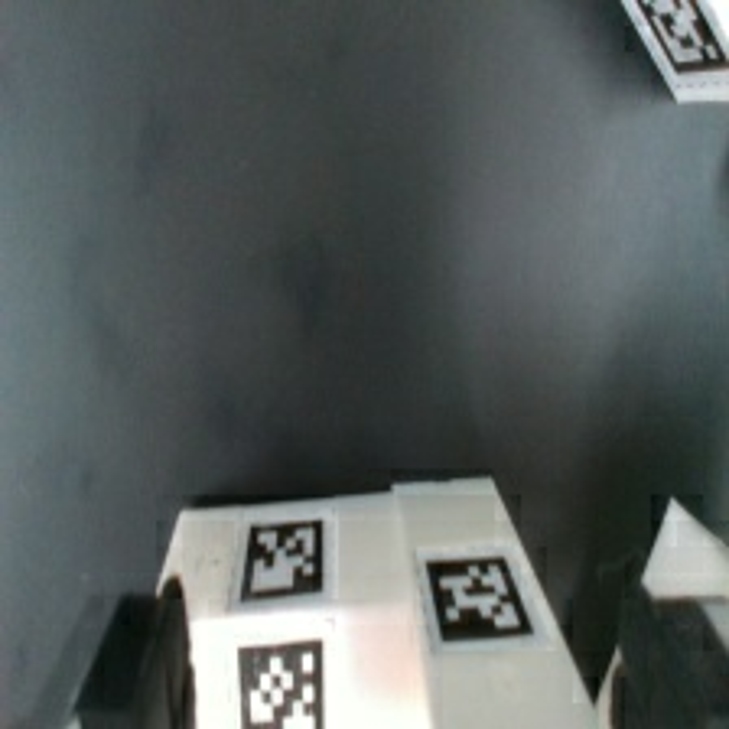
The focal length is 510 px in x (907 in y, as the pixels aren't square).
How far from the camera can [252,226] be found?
0.449 feet

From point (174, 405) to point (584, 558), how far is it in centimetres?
12.5

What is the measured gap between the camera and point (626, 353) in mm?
151

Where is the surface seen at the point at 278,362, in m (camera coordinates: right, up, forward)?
(-0.025, -0.001, 0.143)

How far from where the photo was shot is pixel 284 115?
0.134 m

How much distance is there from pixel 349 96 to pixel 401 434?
0.055 meters

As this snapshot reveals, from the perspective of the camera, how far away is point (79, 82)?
12.8cm

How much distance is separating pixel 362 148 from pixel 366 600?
0.215 feet

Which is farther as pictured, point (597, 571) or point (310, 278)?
point (597, 571)

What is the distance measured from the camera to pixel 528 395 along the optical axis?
0.151 metres

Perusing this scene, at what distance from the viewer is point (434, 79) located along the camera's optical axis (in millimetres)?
135

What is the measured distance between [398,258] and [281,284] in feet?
0.106

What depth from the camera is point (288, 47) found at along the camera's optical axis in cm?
13.1

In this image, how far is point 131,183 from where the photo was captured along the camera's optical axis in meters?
0.133

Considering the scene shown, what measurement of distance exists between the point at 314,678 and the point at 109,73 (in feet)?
0.320

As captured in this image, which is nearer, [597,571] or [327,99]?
[327,99]

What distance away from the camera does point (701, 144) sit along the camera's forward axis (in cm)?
14.4

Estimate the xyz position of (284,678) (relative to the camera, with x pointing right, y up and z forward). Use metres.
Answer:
(-0.020, -0.042, 0.119)

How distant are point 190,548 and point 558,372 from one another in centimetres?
10.4

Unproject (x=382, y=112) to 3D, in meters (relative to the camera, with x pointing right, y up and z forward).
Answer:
(0.003, 0.037, 0.136)
